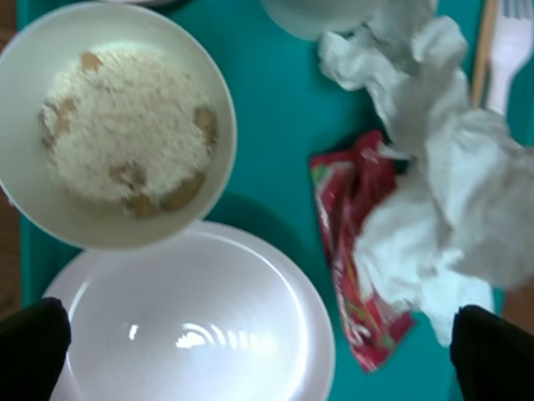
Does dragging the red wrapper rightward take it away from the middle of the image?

yes

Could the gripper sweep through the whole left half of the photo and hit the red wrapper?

no

